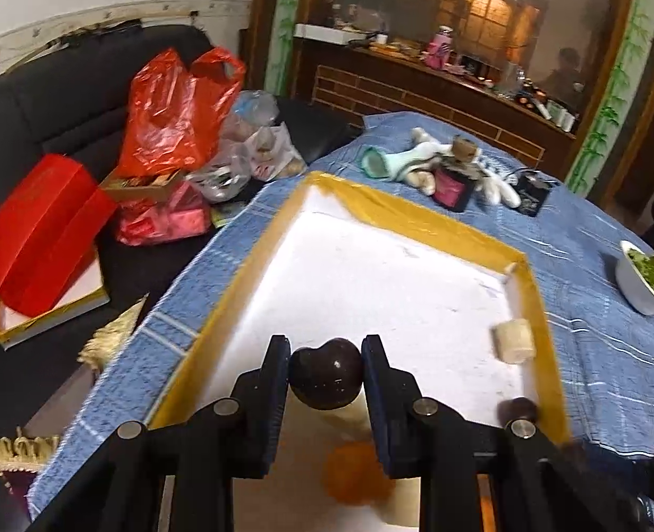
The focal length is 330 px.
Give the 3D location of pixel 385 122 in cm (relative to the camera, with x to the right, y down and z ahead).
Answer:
(11.6, -28.5, 59.6)

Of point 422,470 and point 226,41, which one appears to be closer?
point 422,470

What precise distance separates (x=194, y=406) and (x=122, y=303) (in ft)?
1.727

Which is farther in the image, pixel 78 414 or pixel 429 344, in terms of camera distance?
pixel 429 344

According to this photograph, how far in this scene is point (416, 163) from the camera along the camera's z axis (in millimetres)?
382

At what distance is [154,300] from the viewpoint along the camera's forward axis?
19.6 centimetres

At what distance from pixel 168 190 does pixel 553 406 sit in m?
0.730

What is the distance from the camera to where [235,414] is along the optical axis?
0.075m

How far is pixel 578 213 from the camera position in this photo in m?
0.497

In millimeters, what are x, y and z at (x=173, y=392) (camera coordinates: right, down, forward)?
(-67, 55, 123)

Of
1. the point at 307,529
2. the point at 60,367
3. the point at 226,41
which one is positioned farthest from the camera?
the point at 226,41

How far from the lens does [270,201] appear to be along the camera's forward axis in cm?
30.0

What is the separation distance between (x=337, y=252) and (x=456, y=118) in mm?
1065

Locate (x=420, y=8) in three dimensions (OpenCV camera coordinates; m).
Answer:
(0.394, -1.083, 1.009)

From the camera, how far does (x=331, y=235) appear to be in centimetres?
28.8

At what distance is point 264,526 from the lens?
118 millimetres

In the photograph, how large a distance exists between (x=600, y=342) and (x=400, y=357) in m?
0.266

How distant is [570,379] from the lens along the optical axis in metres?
0.225

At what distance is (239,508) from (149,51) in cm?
121.4

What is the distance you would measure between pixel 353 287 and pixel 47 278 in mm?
592

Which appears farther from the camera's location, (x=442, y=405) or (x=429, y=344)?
(x=429, y=344)

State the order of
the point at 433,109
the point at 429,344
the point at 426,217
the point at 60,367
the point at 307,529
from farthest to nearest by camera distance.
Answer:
1. the point at 433,109
2. the point at 60,367
3. the point at 426,217
4. the point at 429,344
5. the point at 307,529

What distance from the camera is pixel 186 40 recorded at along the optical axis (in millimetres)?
905
